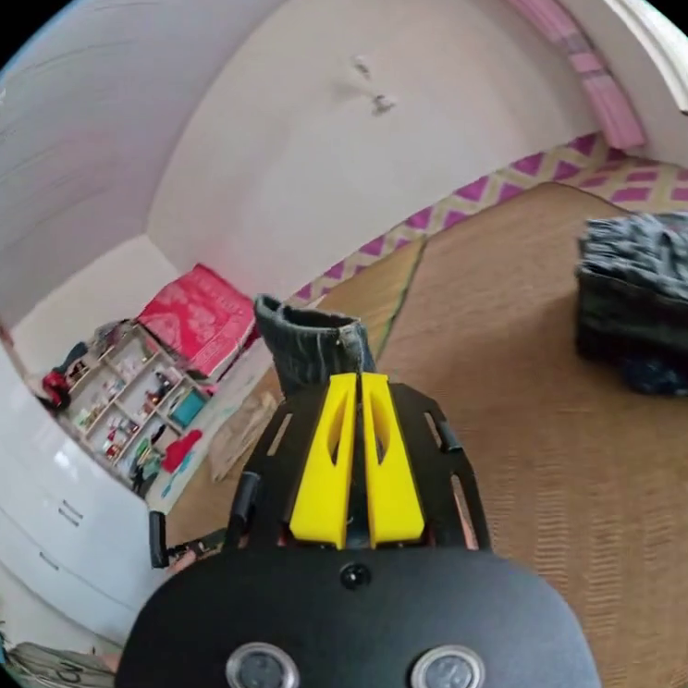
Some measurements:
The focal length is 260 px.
How far away from the viewer does pixel (509, 260) sit?
827 mm
How long would a straight line from pixel (500, 524) to pixel (191, 333) be?
3014 mm
Judging by depth only, is pixel (203, 350) nearer to the viewer than pixel (436, 384)? True or false?
False
I'd like the distance from the camera to pixel (192, 425).
2361 mm
Now find how far pixel (509, 260) is from pixel (192, 425).
2859 mm
